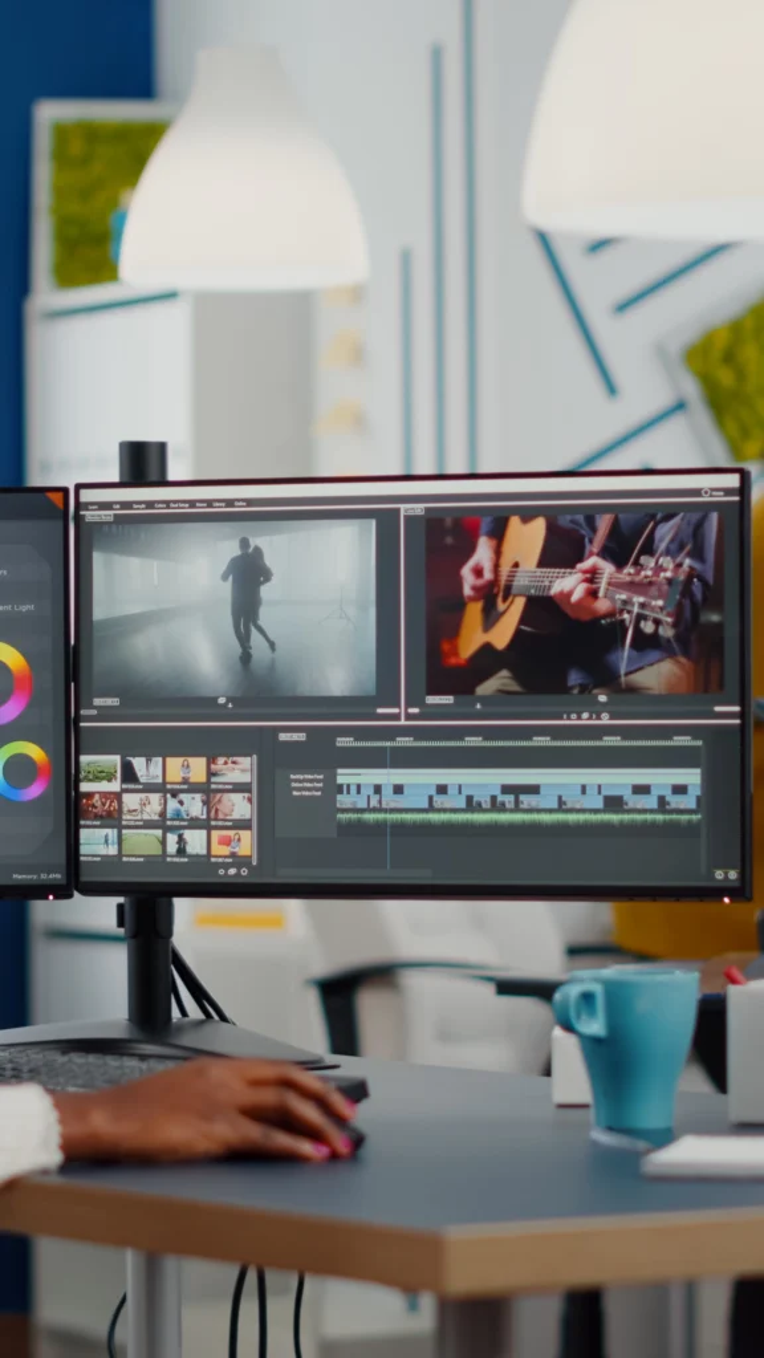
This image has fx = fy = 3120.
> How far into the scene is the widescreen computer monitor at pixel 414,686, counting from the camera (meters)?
2.436
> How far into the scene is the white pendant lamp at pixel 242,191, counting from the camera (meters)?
3.684
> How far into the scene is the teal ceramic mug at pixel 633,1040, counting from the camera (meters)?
2.140
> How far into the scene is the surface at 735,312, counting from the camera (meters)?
4.913
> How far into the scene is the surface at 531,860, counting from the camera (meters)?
2.421
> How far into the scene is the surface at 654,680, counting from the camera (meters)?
2.410
